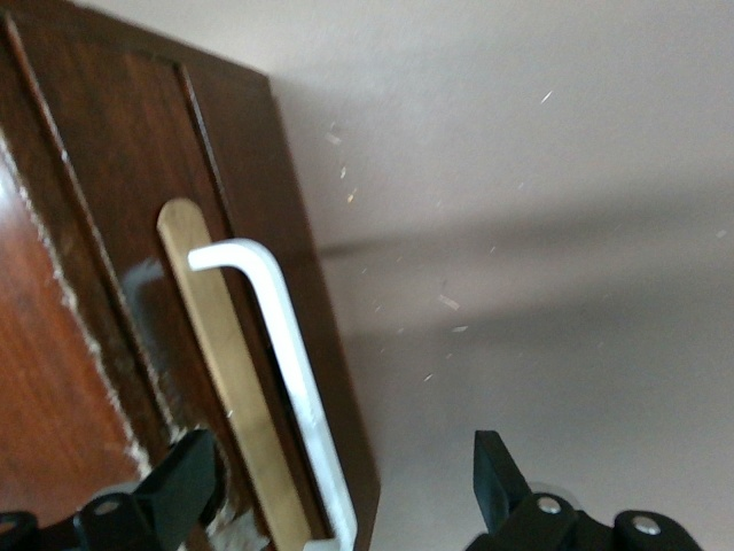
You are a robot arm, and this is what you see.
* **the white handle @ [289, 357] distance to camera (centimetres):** 18.3
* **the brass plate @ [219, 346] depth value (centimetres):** 18.3
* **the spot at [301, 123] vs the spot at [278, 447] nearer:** spot at [278, 447]
